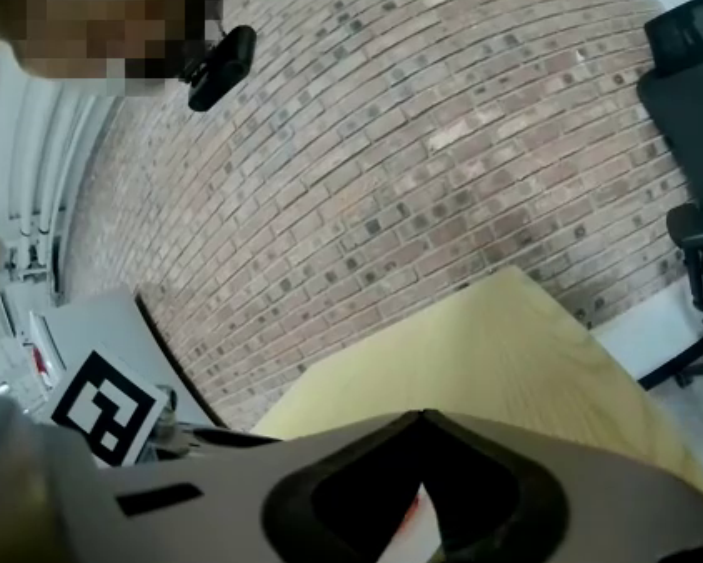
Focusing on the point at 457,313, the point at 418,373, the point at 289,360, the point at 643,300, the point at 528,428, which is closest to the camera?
the point at 528,428

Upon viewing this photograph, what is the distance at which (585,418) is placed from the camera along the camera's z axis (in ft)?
0.32

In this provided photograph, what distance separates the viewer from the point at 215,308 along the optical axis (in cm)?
108.8

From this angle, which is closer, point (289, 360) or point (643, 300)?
point (643, 300)

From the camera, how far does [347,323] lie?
0.86 metres

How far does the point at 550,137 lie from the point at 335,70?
664 millimetres

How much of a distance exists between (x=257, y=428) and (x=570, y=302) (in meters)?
0.89

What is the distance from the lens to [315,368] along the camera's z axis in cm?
66.1

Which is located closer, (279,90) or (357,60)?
(357,60)

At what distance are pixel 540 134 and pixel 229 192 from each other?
1.03 meters

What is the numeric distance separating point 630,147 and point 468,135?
0.50m

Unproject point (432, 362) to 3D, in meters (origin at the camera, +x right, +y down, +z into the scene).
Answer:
(0.103, 0.108, 0.308)

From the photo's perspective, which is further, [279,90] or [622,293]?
[279,90]

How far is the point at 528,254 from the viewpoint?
0.58 m

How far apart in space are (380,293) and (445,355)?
492mm

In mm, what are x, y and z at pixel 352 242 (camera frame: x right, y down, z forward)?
(1, -121, 779)

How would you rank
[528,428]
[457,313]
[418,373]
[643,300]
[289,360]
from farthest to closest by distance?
[289,360] → [643,300] → [457,313] → [418,373] → [528,428]

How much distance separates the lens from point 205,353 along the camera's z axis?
1.21 metres

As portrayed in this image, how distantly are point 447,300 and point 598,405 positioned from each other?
41.2 cm

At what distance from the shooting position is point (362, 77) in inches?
25.03

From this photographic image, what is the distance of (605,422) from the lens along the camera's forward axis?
8.6 centimetres

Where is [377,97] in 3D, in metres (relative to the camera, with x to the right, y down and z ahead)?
(0.048, -0.532, 0.636)

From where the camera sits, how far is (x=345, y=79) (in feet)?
2.15
